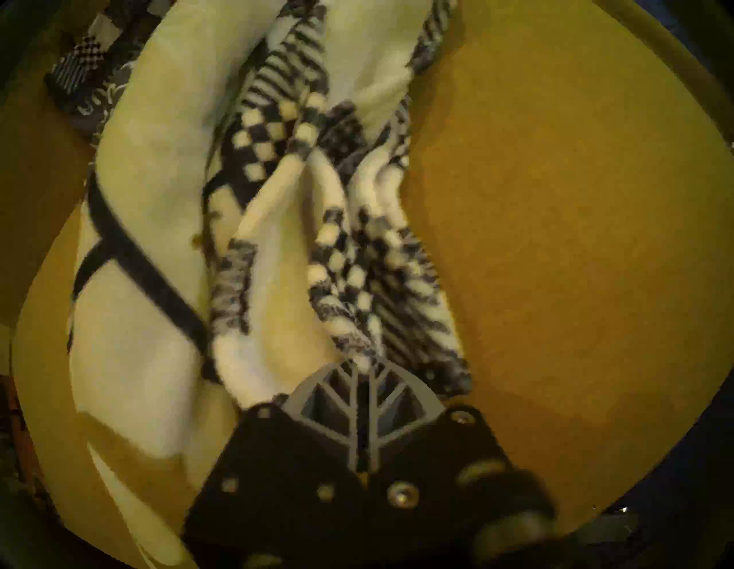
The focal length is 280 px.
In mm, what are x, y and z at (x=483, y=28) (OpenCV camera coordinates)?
(104, -216, 196)

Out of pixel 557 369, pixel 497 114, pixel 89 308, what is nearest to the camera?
pixel 89 308

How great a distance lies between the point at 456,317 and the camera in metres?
0.180

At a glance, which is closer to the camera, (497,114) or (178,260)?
(178,260)

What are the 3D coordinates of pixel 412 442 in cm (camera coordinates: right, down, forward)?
(1.3, 4.0, 6.6)

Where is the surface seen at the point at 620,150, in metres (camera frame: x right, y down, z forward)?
(0.190, -0.097, 0.165)

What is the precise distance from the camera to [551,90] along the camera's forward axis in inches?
7.05

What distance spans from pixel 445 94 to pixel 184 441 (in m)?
0.279

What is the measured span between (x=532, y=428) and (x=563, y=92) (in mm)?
244

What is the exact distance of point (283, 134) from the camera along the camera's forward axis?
0.150 meters

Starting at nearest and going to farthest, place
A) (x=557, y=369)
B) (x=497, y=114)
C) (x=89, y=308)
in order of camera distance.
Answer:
1. (x=89, y=308)
2. (x=557, y=369)
3. (x=497, y=114)

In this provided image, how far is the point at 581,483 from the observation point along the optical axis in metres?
0.157

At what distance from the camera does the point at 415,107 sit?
19.9 centimetres

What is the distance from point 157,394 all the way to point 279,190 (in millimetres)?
115

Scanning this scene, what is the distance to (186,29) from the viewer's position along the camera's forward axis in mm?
119

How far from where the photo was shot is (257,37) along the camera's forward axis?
0.165 m

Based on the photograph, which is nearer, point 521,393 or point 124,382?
point 124,382

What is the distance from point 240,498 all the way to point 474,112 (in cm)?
24.2

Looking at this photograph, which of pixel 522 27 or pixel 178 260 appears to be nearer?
pixel 178 260

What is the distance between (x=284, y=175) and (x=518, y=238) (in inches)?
5.80

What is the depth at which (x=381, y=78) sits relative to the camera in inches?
6.80

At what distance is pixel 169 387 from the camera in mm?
125

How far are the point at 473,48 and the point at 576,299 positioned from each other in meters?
0.209
